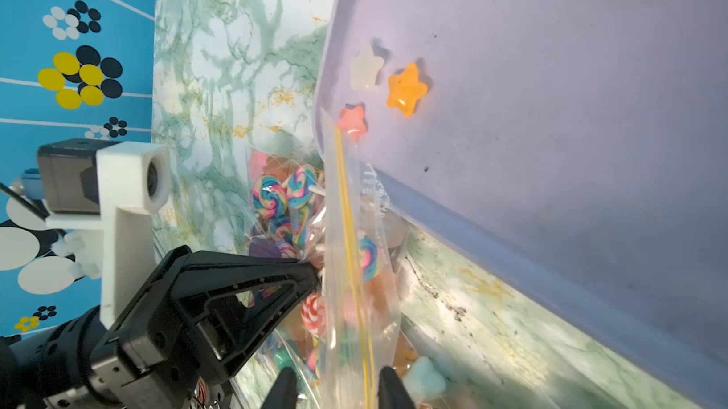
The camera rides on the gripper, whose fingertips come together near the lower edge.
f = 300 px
Input: In this wrist-cam shot, is the lilac tray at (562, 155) right of the fingers?
Output: Yes.
Input: What is the forward (approach-axis) distance from the jaw tips to the lilac tray (m)?
Output: 0.045 m.
